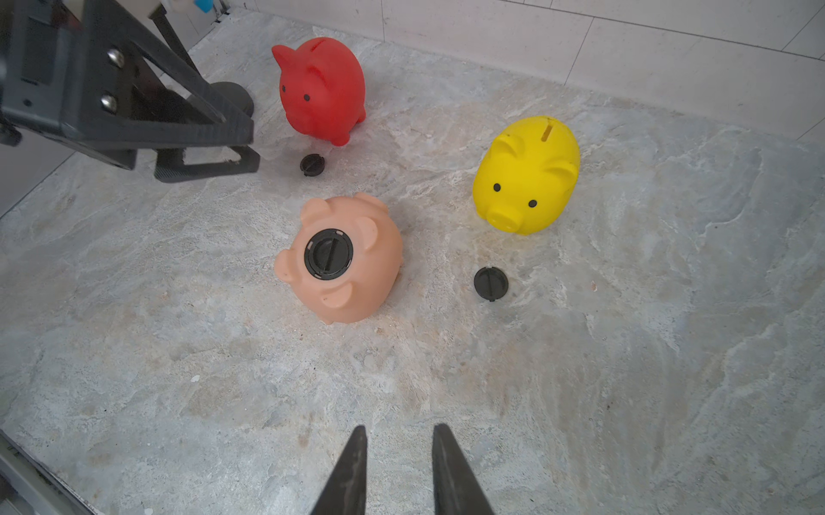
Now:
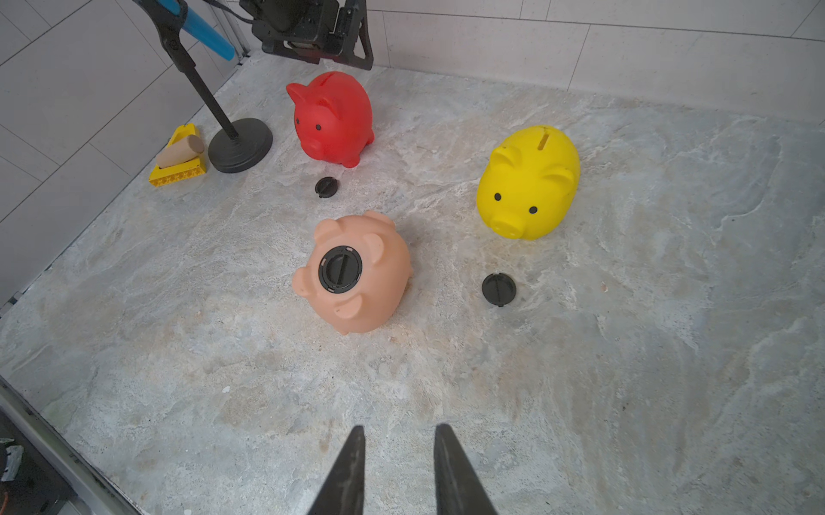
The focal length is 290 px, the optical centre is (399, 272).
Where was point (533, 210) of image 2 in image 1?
[532, 204]
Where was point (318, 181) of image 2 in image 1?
[303, 158]
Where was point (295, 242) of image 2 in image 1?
[276, 222]
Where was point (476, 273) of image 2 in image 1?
[468, 266]
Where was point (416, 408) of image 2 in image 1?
[402, 403]
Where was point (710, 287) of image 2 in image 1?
[693, 291]
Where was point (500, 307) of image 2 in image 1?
[492, 301]
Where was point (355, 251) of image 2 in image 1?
[345, 236]
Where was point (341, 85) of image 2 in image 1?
[333, 53]
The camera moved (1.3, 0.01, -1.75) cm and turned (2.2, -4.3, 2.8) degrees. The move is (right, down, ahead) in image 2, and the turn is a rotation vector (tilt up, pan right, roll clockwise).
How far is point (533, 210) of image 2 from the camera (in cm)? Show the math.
Same point in image 1: (532, 204)
Lens distortion: small
Without the rotation = (532, 204) rotated by (-2.2, 4.3, -2.8) degrees = (555, 206)
Parallax in x = 555 - 533 = 22 px
Pixels from centre = 555 - 399 = 156 px
Depth = (focal length * move right - pixels from centre * move ahead) / parallax = (290 * 1.3 - 156 * (-1.75)) / 22 = (377 - (-273)) / 22 = 650 / 22 = 29.5 cm
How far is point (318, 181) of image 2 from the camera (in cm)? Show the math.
Same point in image 1: (303, 158)
Lens distortion: small
Without the rotation = (303, 158) rotated by (-2.2, 4.3, -2.8) degrees = (323, 177)
Parallax in x = 323 - 318 = 5 px, too small to triangulate
Estimated depth ~ 45.4 cm
